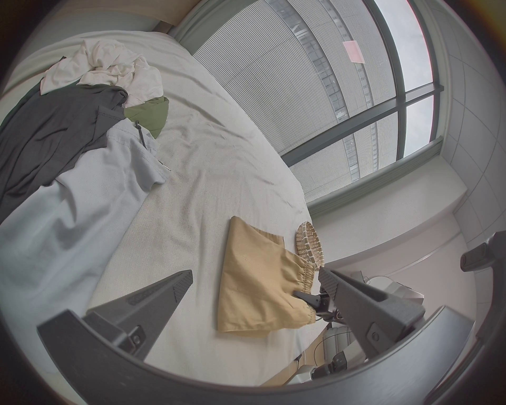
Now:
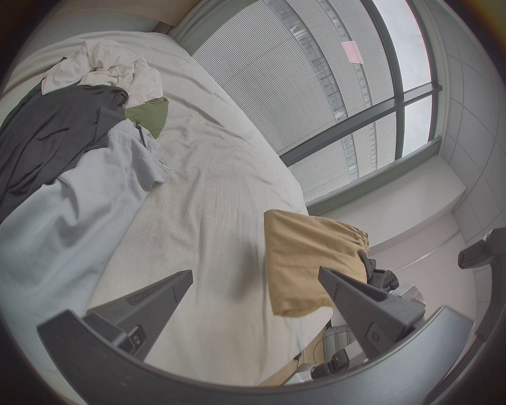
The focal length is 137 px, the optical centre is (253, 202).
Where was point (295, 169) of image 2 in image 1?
[295, 169]
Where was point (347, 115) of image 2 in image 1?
[348, 115]
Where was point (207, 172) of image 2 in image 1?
[208, 173]
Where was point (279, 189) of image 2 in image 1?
[280, 189]
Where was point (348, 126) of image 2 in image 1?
[350, 126]
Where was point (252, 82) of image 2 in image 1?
[253, 82]
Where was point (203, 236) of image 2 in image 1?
[203, 237]
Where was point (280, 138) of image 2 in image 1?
[280, 138]
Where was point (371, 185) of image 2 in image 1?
[372, 185]
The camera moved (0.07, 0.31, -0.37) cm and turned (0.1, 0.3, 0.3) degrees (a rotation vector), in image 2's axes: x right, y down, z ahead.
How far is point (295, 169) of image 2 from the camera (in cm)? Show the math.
Same point in image 1: (295, 169)
Lens distortion: small
With the camera's turn undone = (295, 169) rotated by (-0.1, -0.3, -0.3) degrees = (294, 169)
Shift in x = 294 - 295 = -1 px, too small to triangulate
Depth ≈ 154.1 cm
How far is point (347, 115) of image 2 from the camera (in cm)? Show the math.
Same point in image 1: (348, 115)
Lens distortion: too large to triangulate
Depth ≈ 111.7 cm
